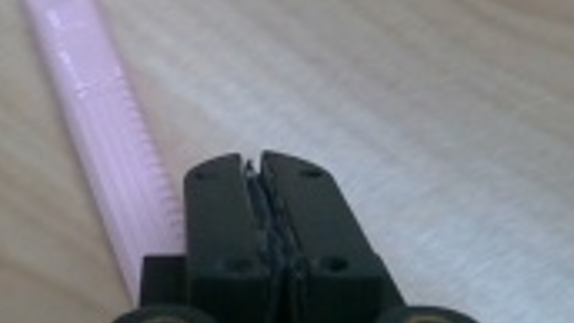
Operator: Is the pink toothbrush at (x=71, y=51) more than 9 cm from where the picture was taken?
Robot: Yes.
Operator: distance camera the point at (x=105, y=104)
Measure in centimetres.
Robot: 13 cm.
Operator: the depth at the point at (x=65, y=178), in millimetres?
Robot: 123 mm.
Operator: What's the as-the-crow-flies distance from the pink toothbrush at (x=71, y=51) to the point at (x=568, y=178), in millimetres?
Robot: 88 mm.
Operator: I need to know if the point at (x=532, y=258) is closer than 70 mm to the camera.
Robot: No.
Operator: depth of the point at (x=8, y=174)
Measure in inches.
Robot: 5 in.
